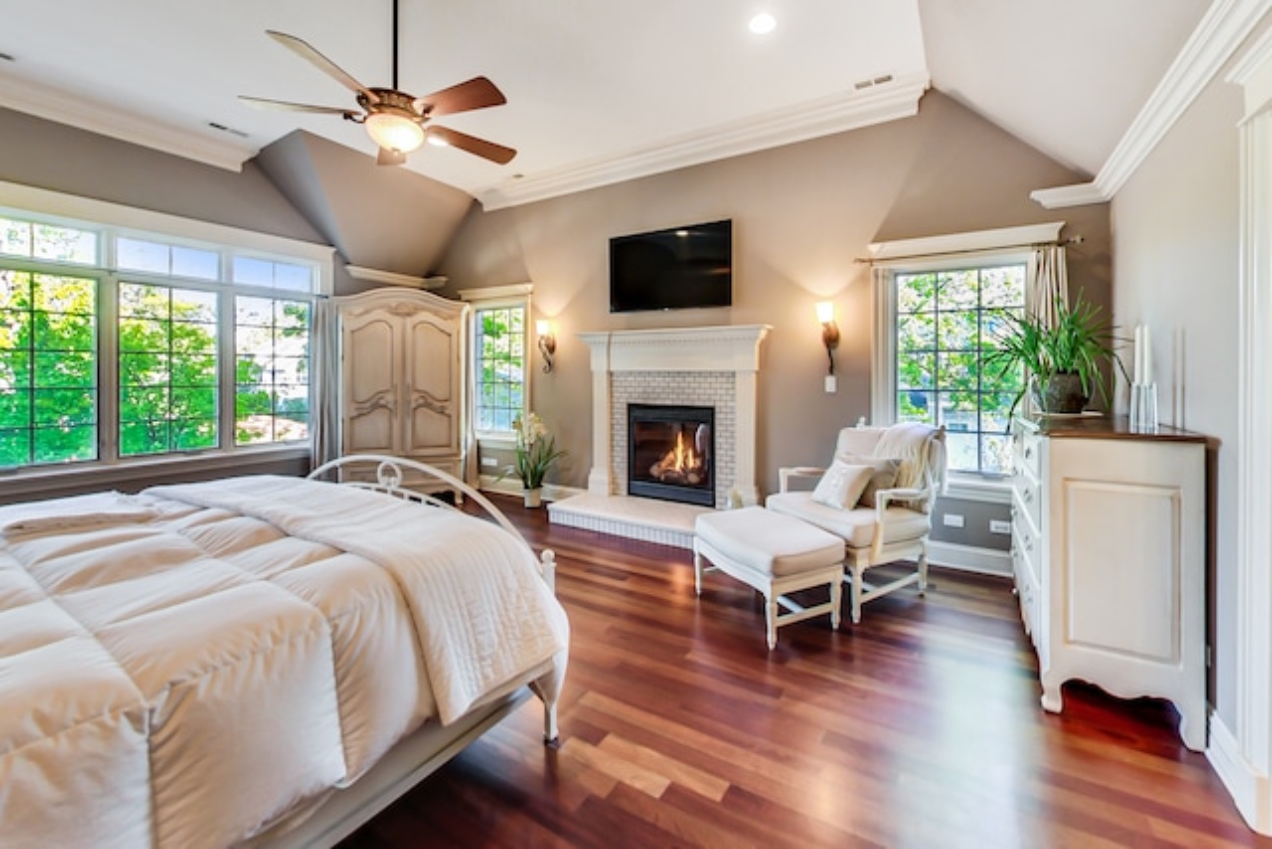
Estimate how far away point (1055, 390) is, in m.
2.771
